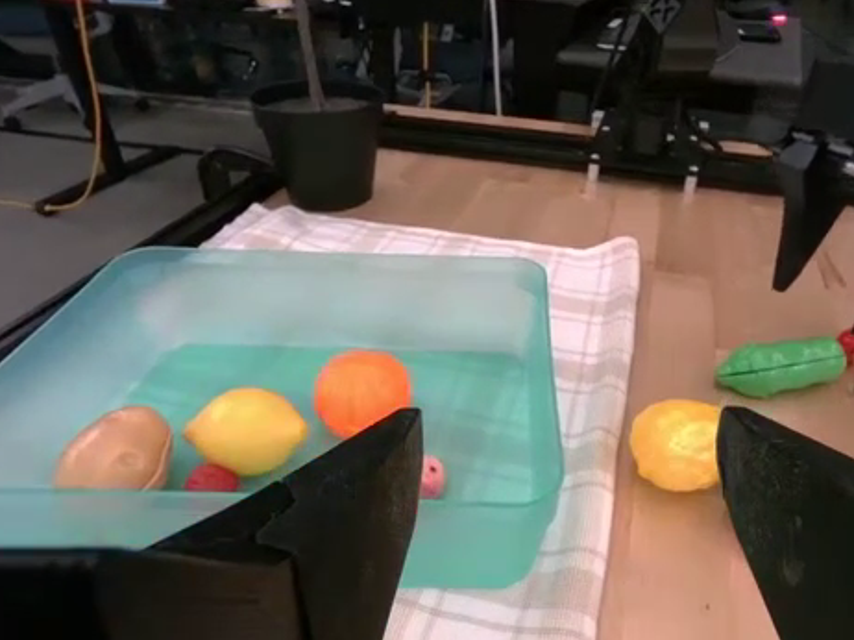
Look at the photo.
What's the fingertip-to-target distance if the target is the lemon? Around 22.1 cm, I'd say.
